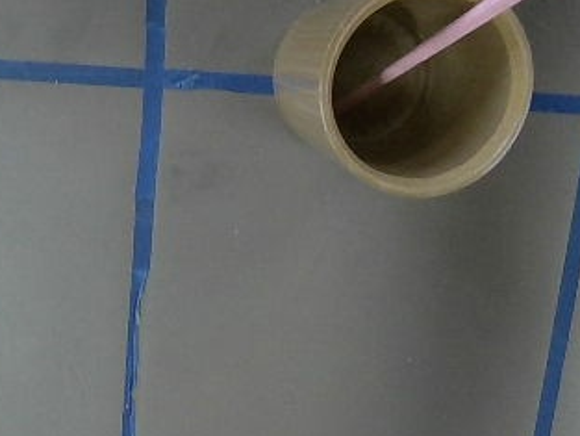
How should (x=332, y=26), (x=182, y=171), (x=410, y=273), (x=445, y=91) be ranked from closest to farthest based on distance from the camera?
(x=332, y=26), (x=445, y=91), (x=182, y=171), (x=410, y=273)

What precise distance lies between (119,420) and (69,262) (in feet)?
0.314

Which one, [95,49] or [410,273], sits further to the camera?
[410,273]

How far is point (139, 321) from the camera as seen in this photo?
467mm

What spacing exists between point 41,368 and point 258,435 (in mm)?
129

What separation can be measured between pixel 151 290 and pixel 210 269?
3.4cm

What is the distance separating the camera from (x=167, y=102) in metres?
0.447

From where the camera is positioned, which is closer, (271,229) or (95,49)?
(95,49)

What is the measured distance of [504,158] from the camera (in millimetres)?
480

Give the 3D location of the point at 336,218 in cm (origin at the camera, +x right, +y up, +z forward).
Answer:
(2.5, 0.0, 47.2)

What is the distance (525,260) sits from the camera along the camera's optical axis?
49.3cm

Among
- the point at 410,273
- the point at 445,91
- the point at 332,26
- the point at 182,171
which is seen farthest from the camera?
the point at 410,273

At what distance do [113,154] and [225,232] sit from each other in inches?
2.86

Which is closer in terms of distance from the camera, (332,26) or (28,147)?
(332,26)

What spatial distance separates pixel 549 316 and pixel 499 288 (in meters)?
0.034

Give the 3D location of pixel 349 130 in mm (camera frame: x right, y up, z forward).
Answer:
(30, 45, 452)

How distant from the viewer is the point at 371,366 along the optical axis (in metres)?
0.492

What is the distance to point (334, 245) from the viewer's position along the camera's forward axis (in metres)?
0.475

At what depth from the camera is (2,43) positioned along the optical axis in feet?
1.403

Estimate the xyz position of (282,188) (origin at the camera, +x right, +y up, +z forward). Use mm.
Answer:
(-4, 16, 464)

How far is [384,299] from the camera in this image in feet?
1.592

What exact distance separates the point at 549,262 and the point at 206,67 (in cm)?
21.7

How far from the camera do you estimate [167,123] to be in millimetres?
448
